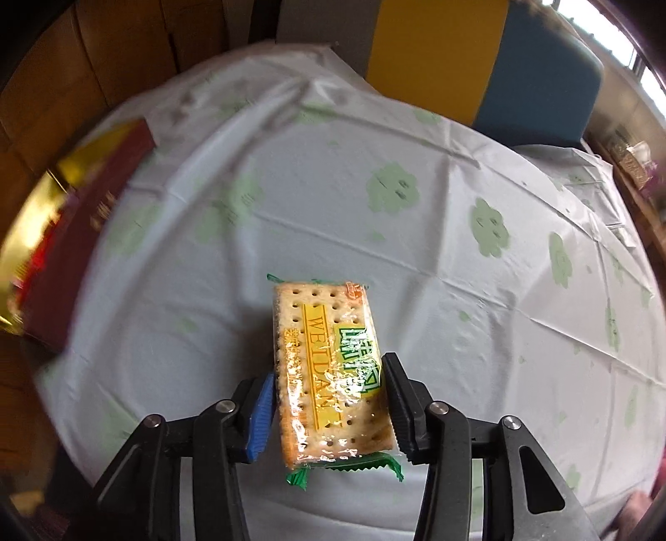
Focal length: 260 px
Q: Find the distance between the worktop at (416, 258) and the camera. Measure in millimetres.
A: 173mm.
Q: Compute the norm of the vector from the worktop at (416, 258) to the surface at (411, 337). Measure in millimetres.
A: 57mm.
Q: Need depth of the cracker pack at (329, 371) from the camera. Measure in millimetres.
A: 104mm.
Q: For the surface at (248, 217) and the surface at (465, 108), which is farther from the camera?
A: The surface at (465, 108).
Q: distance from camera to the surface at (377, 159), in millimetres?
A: 214mm.
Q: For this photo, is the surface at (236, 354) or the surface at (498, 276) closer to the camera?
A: The surface at (236, 354).
